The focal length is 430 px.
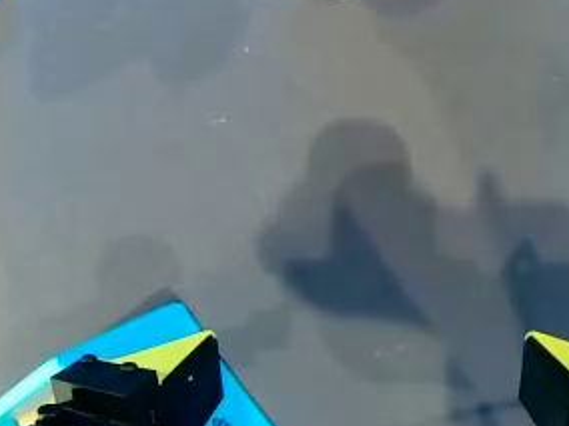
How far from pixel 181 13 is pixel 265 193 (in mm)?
163

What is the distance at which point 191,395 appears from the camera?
10.1cm

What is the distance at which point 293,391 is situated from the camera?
0.30 meters

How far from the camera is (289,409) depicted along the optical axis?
299 millimetres

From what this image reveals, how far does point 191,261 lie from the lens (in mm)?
311

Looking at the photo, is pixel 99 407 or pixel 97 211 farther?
pixel 97 211

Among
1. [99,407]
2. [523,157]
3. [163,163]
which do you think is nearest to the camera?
[99,407]

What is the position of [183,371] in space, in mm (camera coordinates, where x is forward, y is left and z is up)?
(98, 26, -39)

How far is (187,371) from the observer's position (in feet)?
0.33

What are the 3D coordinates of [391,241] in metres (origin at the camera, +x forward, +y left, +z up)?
(0.279, -0.072, -0.019)

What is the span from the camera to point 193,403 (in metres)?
0.10

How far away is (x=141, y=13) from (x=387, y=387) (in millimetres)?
354

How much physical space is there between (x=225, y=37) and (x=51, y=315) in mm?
289

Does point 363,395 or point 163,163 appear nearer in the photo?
point 363,395

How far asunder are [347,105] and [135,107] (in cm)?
16.9

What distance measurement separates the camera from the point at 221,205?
304 mm

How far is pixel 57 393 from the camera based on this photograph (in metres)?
0.08

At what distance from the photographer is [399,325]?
0.918ft

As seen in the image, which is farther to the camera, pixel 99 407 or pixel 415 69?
pixel 415 69

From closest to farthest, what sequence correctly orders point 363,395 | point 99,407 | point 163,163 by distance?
point 99,407
point 363,395
point 163,163

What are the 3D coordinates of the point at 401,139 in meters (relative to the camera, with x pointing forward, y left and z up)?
(0.276, -0.079, 0.050)

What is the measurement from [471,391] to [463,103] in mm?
211

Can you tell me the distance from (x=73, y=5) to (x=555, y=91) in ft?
1.40
